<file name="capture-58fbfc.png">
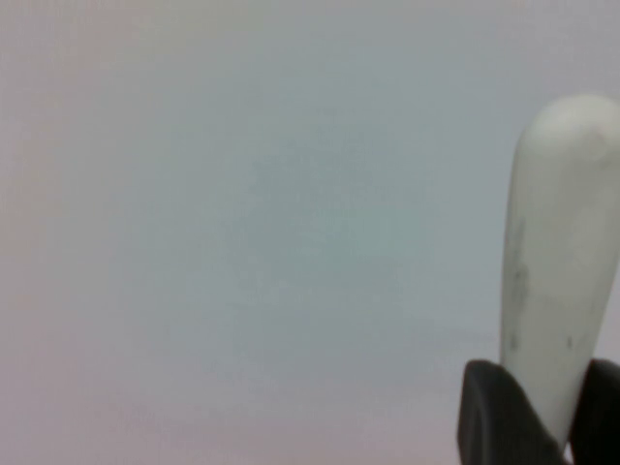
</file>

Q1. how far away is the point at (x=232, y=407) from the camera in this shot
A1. 0.326 meters.

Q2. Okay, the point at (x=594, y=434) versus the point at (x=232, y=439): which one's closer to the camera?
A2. The point at (x=594, y=434).

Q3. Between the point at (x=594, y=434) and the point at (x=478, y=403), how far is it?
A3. 0.028 meters.

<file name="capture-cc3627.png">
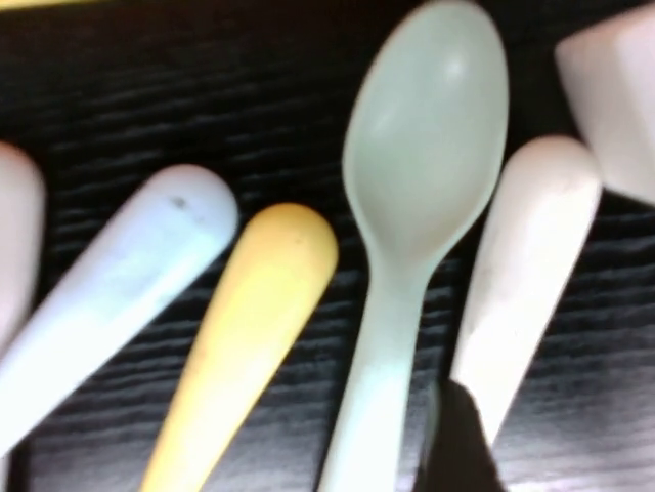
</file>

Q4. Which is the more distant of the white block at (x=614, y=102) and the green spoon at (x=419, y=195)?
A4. The green spoon.

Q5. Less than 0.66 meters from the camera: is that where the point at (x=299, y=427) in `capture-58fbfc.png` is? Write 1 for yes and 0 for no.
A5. 1

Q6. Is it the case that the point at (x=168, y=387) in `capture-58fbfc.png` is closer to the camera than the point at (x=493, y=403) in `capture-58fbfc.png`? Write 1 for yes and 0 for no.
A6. 0

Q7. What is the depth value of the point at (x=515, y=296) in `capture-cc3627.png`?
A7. 0.156 meters.

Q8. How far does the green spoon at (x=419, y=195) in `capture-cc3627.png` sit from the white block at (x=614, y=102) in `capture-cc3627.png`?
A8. 0.046 meters.

